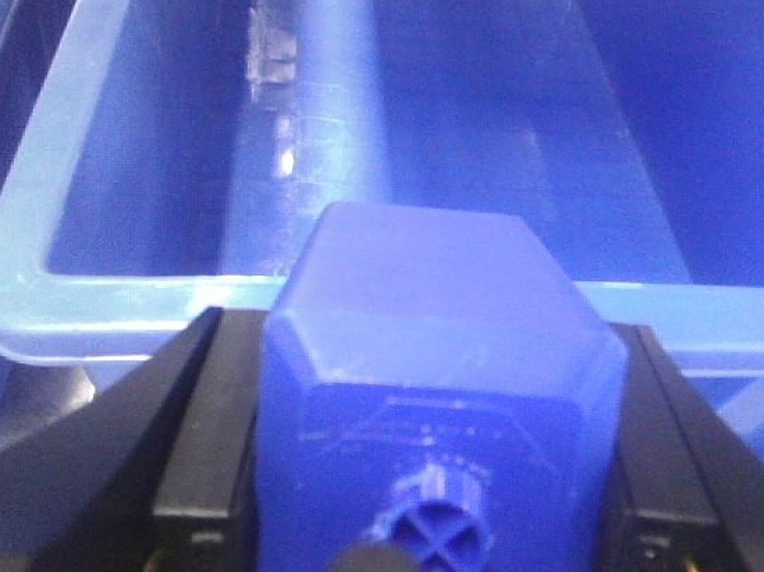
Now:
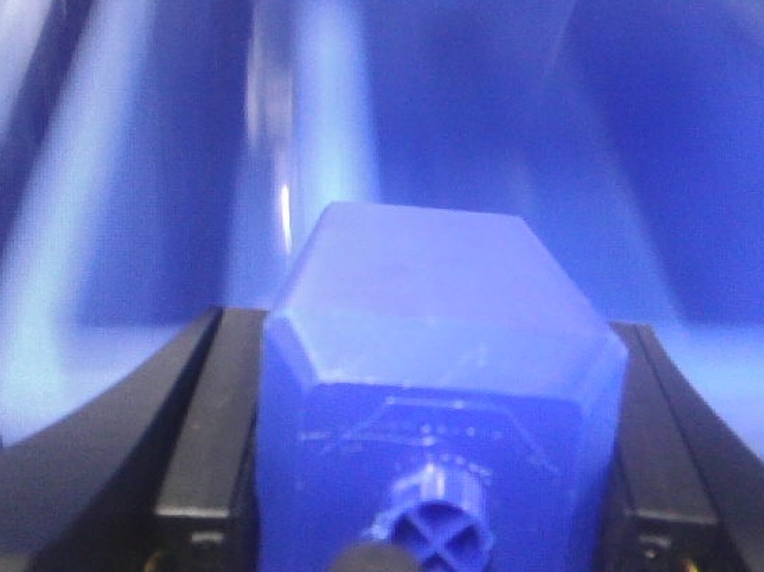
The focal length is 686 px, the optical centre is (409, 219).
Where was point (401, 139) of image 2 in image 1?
[407, 94]
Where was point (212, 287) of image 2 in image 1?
[212, 238]
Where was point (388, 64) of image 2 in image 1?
[396, 17]
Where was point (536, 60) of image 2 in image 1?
[548, 16]
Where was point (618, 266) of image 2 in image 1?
[626, 228]
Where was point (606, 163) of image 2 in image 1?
[617, 123]
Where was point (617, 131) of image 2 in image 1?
[629, 90]
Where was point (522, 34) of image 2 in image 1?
out of view
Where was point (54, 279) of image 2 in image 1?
[44, 217]
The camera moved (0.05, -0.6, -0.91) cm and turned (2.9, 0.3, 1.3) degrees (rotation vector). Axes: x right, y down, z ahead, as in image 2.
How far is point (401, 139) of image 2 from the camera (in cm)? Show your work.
Same point in image 1: (407, 94)
Lens distortion: small
With the camera's turn undone = (407, 94) rotated by (-2.9, -0.3, -1.3) degrees = (401, 130)
Disparity in y = 130 − 139 = -9 px, too small to triangulate
Depth by eye ≈ 51.9 cm
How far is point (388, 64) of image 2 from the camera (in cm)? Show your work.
Same point in image 1: (396, 17)
Lens distortion: small
With the camera's turn undone = (396, 17) rotated by (-2.9, -0.3, -1.3) degrees = (388, 55)
Disparity in y = 55 − 64 = -9 px, too small to triangulate
Depth by eye ≈ 58.0 cm
